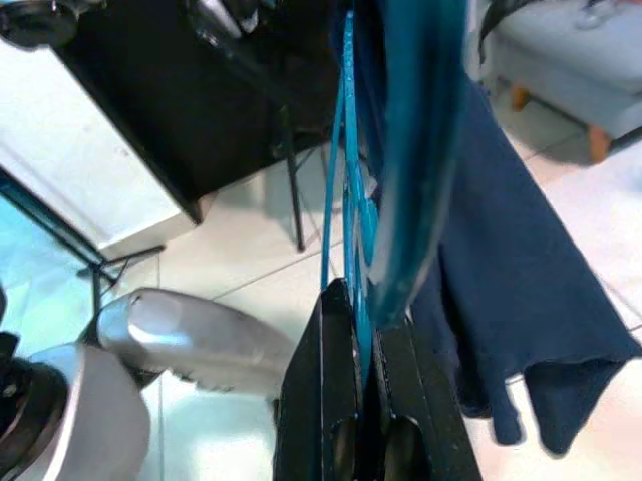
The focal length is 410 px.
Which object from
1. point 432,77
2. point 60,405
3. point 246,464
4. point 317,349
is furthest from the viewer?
point 246,464

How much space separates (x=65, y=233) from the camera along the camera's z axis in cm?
115.9

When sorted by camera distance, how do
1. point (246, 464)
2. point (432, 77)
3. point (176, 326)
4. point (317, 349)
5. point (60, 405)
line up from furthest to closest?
point (246, 464)
point (176, 326)
point (60, 405)
point (317, 349)
point (432, 77)

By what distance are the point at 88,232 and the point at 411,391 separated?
134.0cm

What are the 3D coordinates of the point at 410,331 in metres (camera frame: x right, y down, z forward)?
(0.018, 0.019, 0.077)

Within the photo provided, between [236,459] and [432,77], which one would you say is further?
[236,459]

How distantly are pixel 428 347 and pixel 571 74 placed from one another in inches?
41.68

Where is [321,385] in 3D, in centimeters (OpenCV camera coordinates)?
(0.0, 2.6, 6.7)

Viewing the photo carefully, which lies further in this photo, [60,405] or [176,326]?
[176,326]

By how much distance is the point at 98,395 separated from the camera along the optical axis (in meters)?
0.301

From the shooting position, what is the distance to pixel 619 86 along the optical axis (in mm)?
831

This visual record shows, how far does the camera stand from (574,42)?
33.98 inches

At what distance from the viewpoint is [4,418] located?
25.2 centimetres

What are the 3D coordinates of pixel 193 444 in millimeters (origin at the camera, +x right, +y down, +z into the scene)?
(-282, 480, 894)

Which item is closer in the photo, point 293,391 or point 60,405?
point 293,391

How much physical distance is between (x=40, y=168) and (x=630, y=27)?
1410 mm

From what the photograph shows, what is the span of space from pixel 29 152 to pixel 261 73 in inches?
25.64

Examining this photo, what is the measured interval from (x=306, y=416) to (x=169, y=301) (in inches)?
14.64

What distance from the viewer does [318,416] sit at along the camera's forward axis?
63 mm

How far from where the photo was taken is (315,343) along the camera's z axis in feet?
0.243

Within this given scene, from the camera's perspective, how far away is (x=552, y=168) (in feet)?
3.317

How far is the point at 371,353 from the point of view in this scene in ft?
0.239
